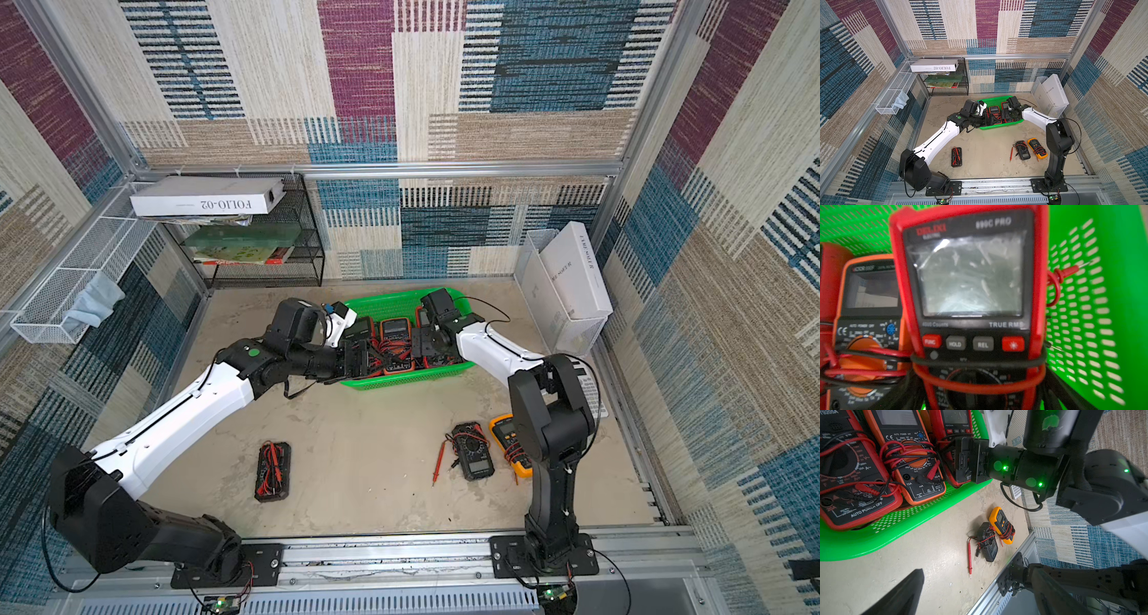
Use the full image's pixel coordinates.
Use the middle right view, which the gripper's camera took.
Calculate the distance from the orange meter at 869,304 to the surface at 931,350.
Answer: It's about 8.4 centimetres.
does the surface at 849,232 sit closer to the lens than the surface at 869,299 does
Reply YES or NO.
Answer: NO.
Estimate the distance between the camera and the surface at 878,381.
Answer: It's 8.9 centimetres away.
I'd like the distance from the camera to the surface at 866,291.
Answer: 10.6 centimetres or so.
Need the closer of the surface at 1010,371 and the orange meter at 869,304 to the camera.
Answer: The surface at 1010,371, I think.
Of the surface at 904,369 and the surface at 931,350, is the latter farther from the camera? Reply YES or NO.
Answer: NO.
